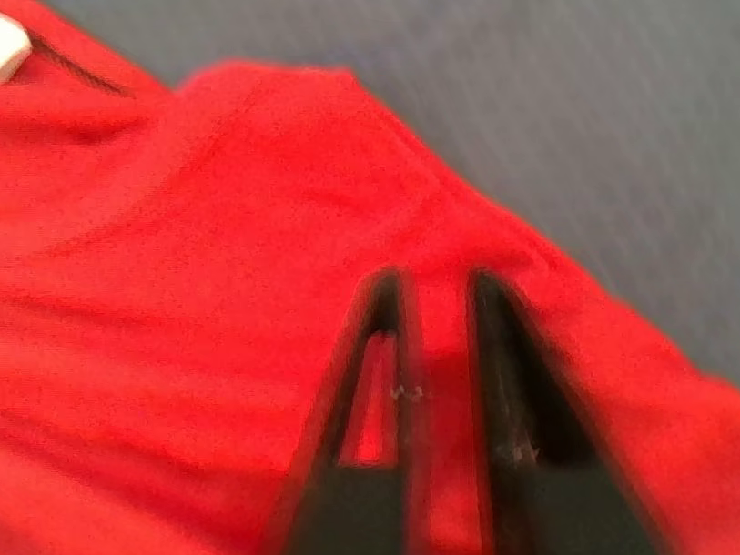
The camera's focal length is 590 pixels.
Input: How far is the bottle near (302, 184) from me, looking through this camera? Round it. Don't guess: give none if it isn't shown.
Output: none
Input: Where in the image can you see the garment? Don't guess: give none if it isn't shown.
Output: (76, 279)
